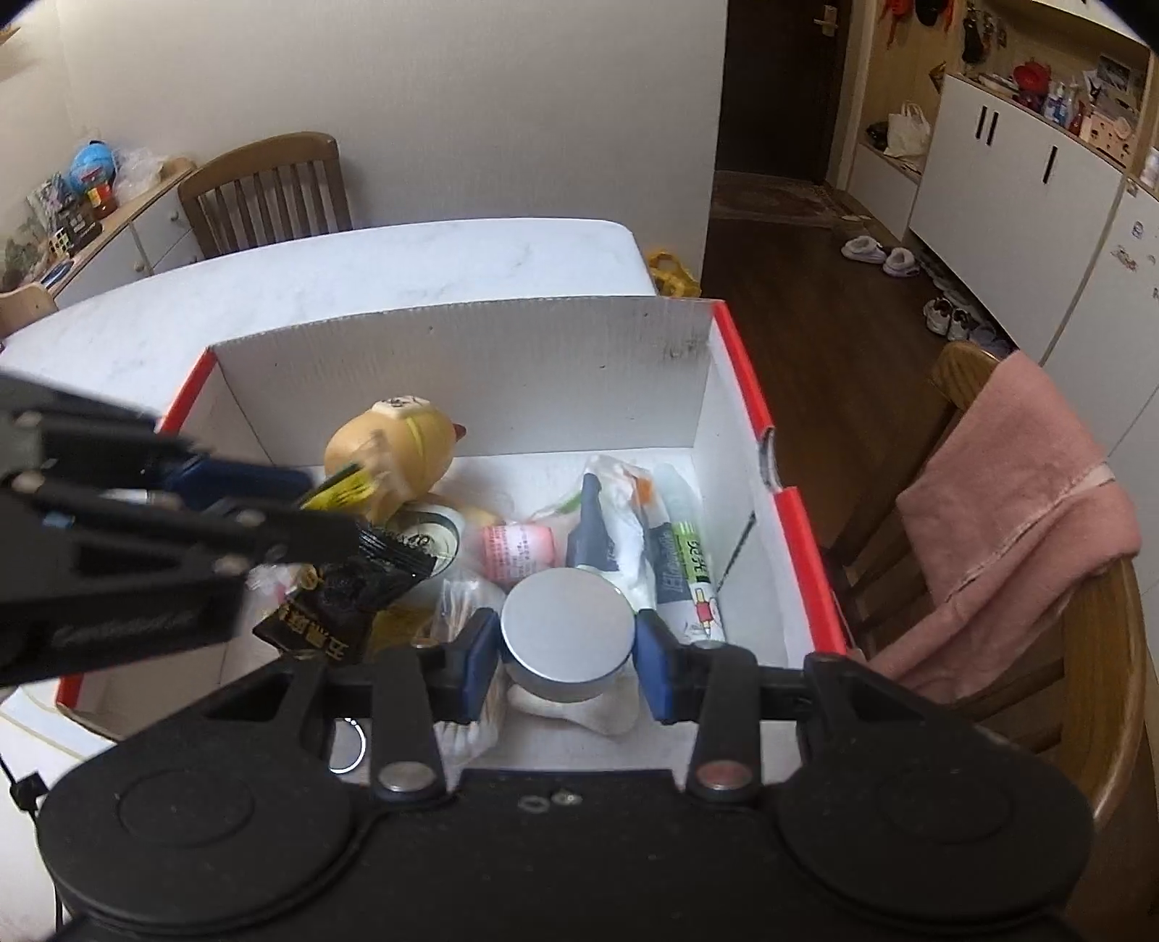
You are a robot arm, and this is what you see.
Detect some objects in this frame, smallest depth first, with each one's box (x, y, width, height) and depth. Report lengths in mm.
1. black snack packet: [253, 522, 185, 142], 197 mm
2. white cardboard box: [57, 297, 788, 478], 291 mm
3. white cabinet: [131, 187, 60, 80], 870 mm
4. wooden chair: [178, 132, 174, 126], 1024 mm
5. white slipper: [924, 297, 30, 39], 1650 mm
6. white slipper: [883, 247, 38, 31], 1899 mm
7. white slipper: [841, 236, 46, 28], 1949 mm

